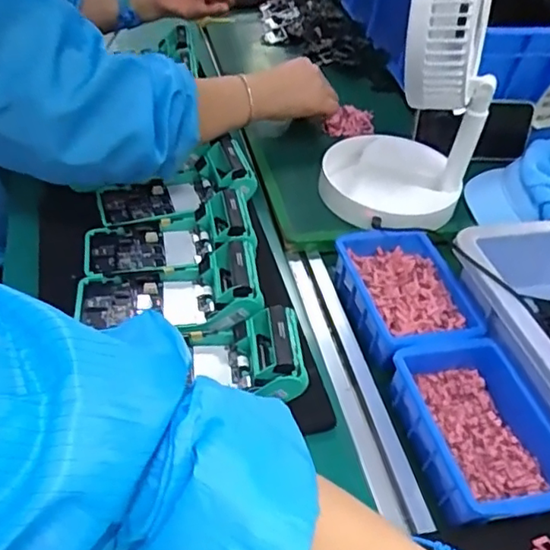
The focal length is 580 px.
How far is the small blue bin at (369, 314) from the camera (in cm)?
57.0
